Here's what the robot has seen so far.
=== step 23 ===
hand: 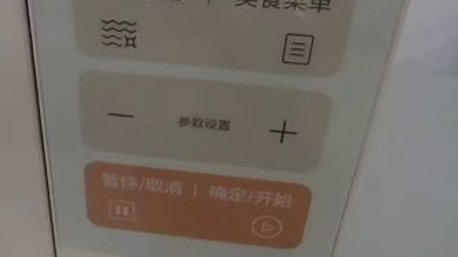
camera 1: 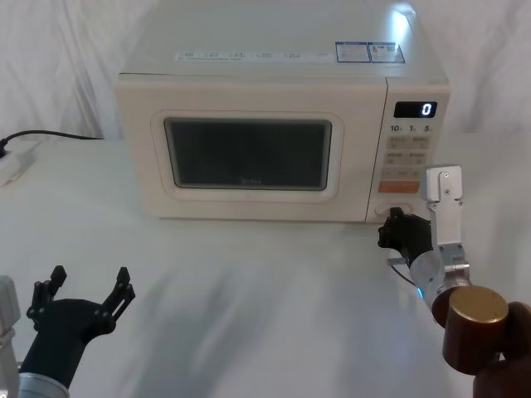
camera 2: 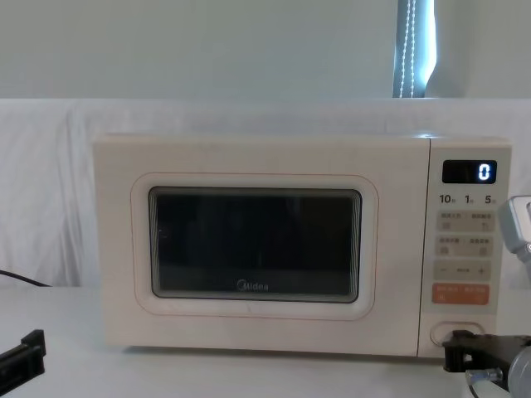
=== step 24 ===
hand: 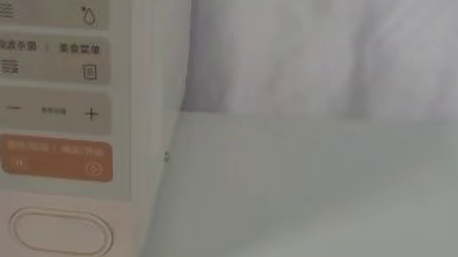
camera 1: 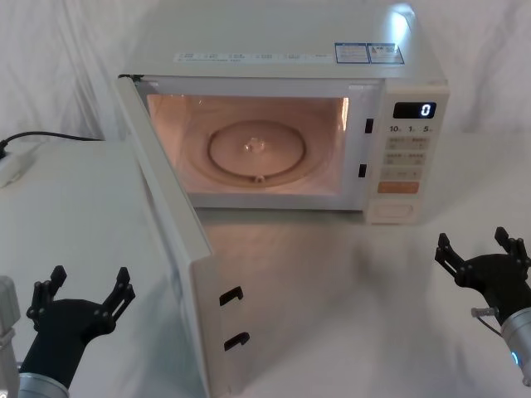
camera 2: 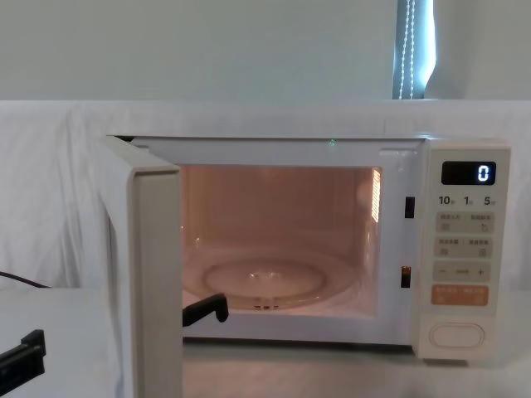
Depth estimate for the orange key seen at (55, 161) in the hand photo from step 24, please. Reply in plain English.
Looking through the camera, the orange key seen at (55, 161) in the hand photo from step 24 is about 273 mm away.
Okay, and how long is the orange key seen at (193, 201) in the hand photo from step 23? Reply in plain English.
The overall length of the orange key seen at (193, 201) in the hand photo from step 23 works out to 59 mm.
